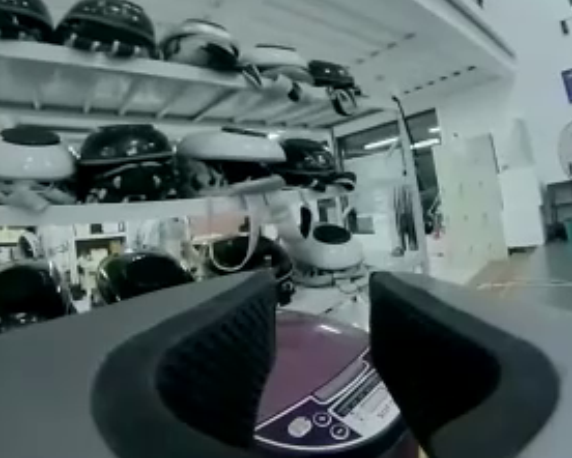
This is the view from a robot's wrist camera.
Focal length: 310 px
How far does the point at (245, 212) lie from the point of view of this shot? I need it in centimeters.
About 102 cm
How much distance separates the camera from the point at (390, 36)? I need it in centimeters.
About 265 cm
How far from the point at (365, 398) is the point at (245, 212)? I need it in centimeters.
About 76 cm
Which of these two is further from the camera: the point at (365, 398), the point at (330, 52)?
The point at (330, 52)
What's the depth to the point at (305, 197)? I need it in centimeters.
About 118 cm
